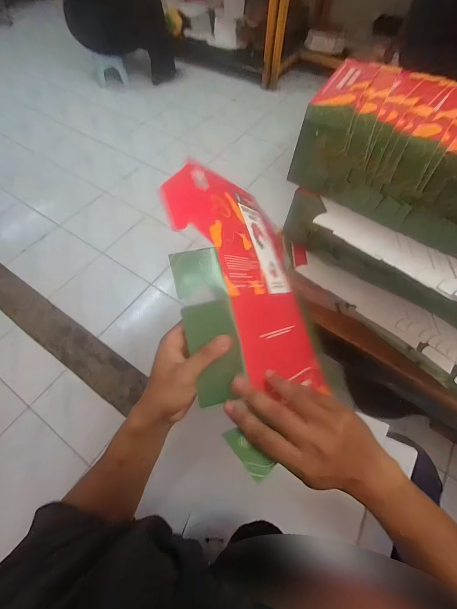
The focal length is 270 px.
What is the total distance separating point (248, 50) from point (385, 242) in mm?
2454

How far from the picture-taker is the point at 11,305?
107.1cm

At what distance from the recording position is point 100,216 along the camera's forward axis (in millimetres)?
1363

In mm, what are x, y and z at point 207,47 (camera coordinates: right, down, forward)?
(-165, -2006, 2076)

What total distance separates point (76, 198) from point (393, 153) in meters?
1.654

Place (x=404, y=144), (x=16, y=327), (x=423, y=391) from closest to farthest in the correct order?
(x=404, y=144) → (x=423, y=391) → (x=16, y=327)

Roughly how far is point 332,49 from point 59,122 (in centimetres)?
194.3

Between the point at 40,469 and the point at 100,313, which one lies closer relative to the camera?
the point at 40,469

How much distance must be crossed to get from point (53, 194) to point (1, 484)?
140.5 centimetres

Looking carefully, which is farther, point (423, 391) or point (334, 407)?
point (423, 391)

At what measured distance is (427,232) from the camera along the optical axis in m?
0.347

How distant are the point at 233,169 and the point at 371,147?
53.04 inches

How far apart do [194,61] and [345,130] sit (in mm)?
2557

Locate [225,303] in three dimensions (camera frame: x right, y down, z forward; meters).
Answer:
(-0.004, -0.001, 0.293)

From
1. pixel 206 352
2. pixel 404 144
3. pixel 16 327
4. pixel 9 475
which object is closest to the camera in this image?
pixel 206 352

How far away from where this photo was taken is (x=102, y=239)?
1.355 metres

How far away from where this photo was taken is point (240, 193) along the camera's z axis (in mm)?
411

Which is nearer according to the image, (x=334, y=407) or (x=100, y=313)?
(x=334, y=407)

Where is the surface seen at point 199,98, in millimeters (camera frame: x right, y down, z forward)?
(-218, -1563, 2015)

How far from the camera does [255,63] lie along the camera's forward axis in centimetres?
203.4

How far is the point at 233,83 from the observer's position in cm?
208.5

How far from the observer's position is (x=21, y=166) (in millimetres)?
1569

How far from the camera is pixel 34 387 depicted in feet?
2.983
